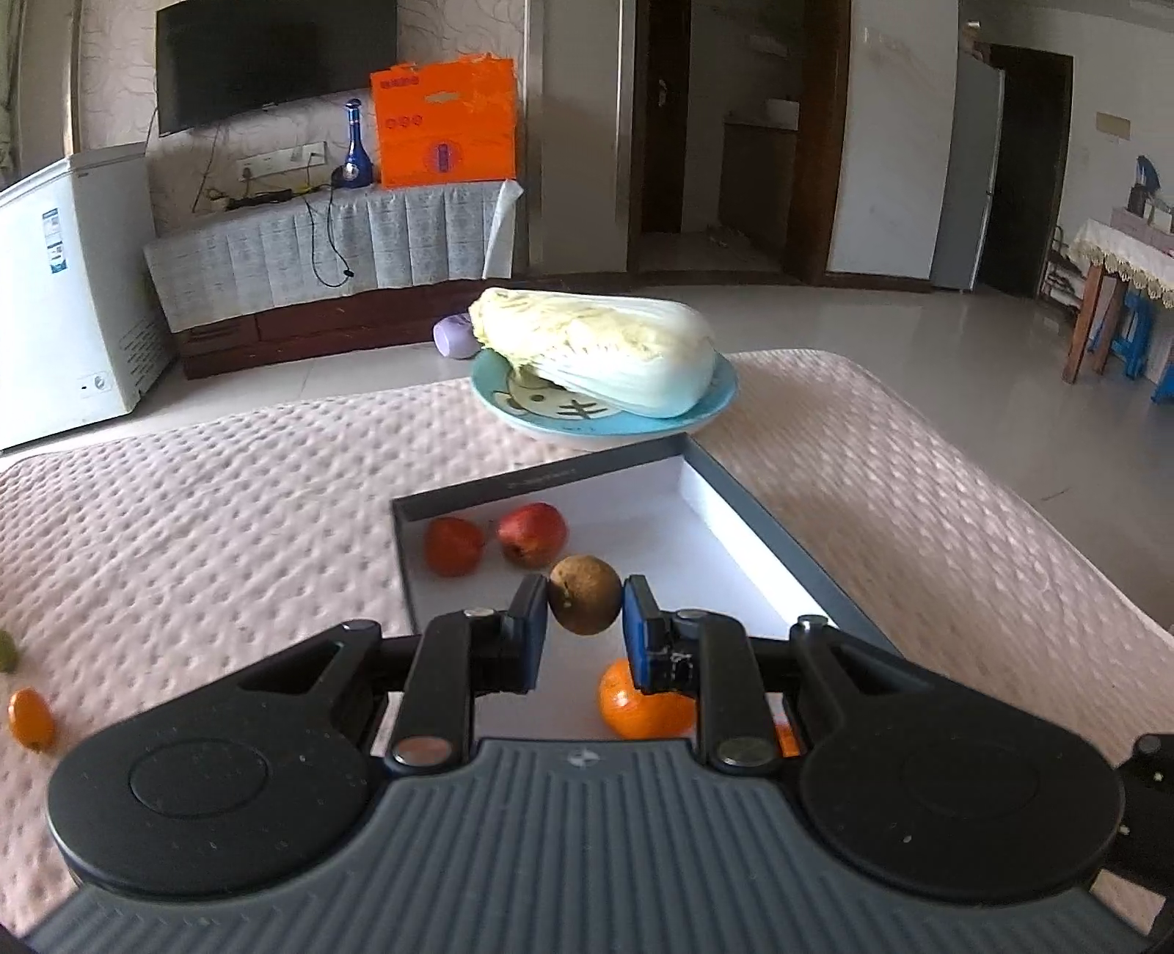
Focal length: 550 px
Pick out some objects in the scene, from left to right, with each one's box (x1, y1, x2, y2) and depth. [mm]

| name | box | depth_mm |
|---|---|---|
| blue bottle | [338, 98, 374, 189] | 1508 |
| orange gift bag | [371, 54, 516, 187] | 1297 |
| red fruit | [424, 517, 485, 578] | 267 |
| blue plate | [471, 349, 737, 448] | 410 |
| red fruit | [497, 503, 568, 569] | 268 |
| orange fruit | [597, 658, 696, 740] | 188 |

